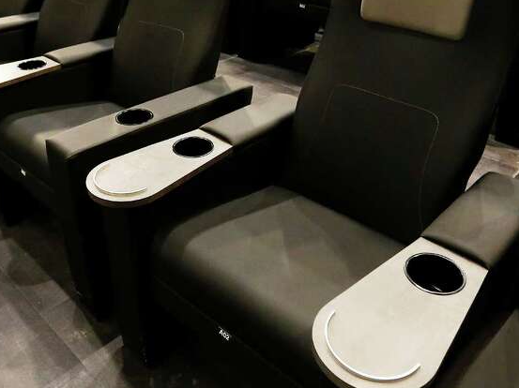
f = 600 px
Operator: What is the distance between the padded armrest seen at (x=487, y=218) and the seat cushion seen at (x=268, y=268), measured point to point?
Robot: 1.6ft
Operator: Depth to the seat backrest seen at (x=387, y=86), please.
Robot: 5.0ft
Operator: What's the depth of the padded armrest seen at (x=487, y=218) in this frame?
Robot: 3.9ft
